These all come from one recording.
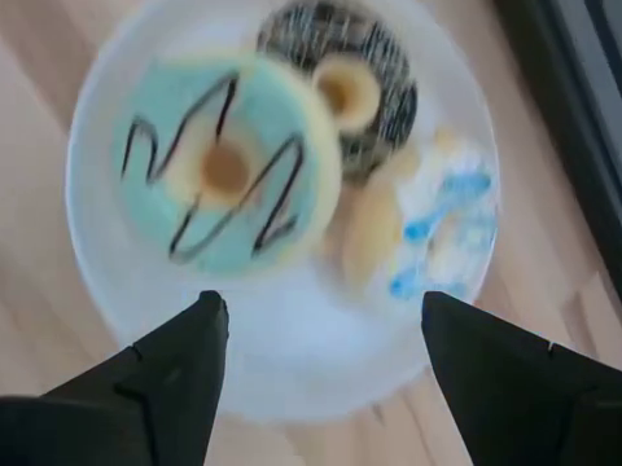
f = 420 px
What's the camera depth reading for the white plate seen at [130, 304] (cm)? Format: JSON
{"value_cm": 15.7}
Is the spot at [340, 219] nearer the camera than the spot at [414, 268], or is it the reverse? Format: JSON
{"value": "spot at [414, 268]"}
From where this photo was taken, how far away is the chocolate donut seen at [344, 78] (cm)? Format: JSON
{"value_cm": 17.3}
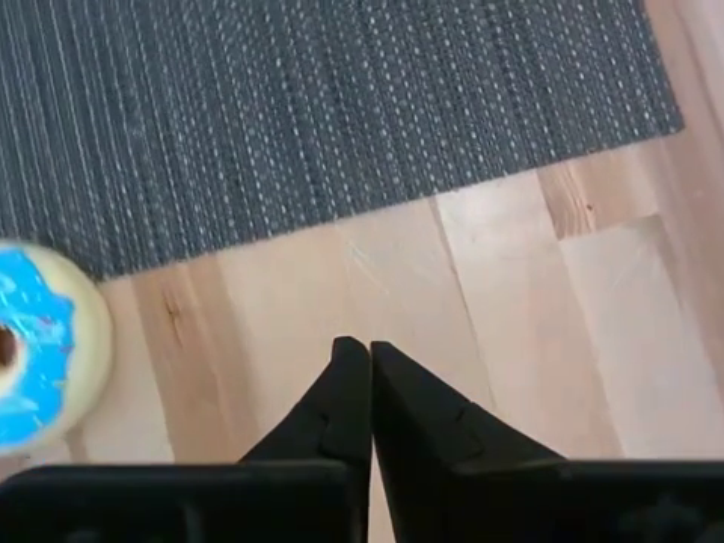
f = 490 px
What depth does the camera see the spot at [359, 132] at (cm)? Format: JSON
{"value_cm": 20.5}
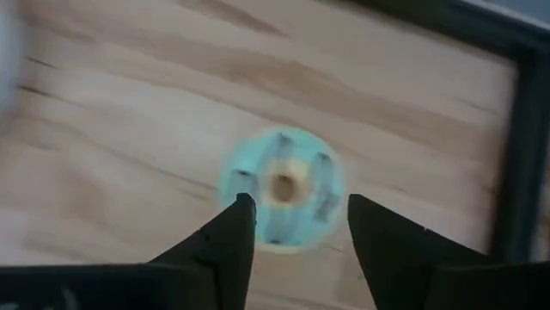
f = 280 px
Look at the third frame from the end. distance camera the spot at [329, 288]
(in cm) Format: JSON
{"value_cm": 20.1}
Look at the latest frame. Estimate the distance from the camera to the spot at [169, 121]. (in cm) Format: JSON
{"value_cm": 20.0}
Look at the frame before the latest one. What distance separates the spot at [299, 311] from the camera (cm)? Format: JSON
{"value_cm": 19.8}
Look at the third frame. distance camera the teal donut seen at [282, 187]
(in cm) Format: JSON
{"value_cm": 17.4}
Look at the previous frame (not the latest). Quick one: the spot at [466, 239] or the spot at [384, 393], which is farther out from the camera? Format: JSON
{"value": "spot at [466, 239]"}
